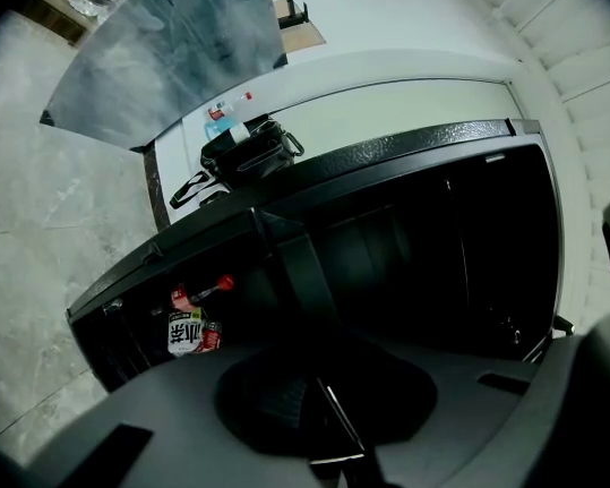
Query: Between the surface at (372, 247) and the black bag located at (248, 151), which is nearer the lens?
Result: the surface at (372, 247)
